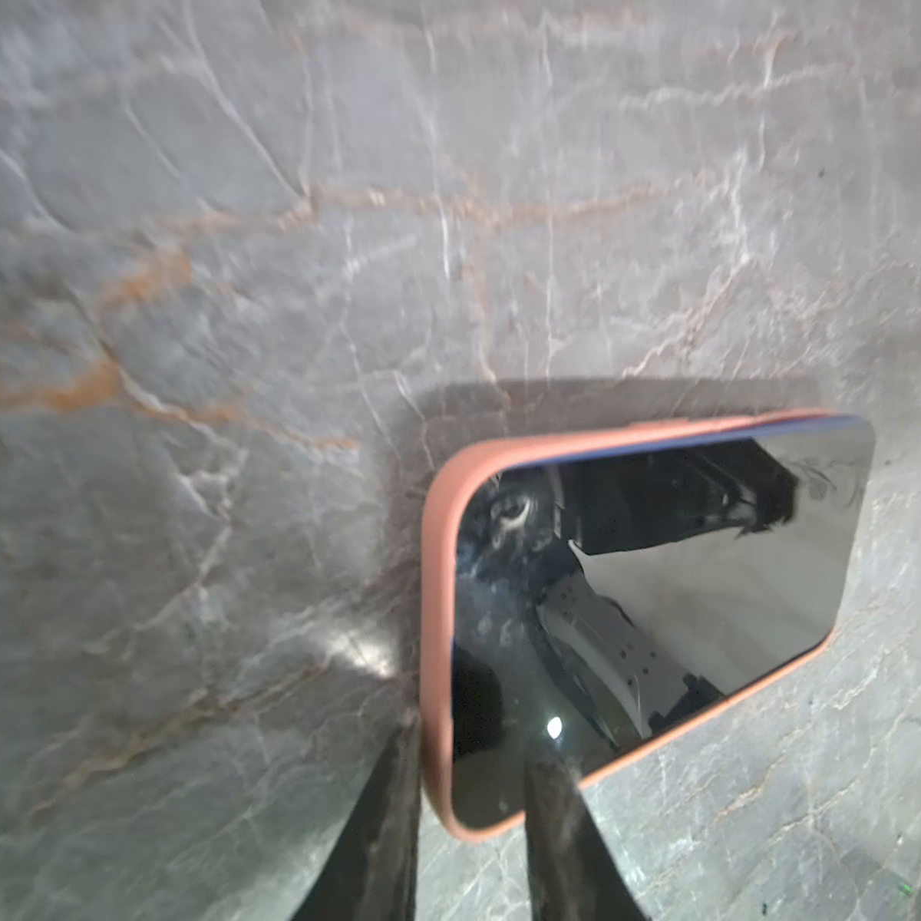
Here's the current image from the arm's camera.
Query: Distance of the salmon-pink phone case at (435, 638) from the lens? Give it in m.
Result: About 0.091 meters
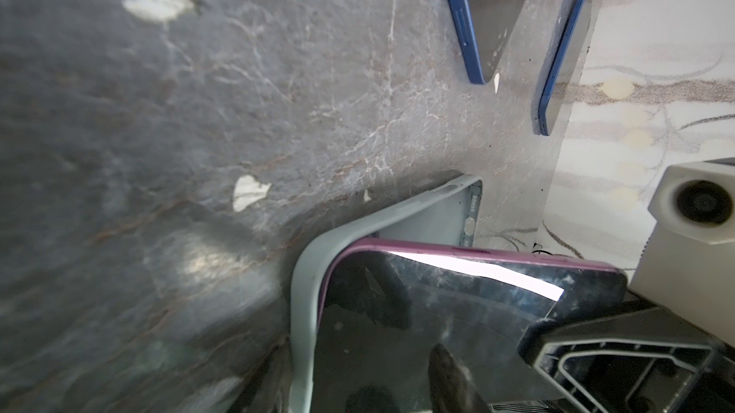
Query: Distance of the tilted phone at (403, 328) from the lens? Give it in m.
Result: About 0.100 meters
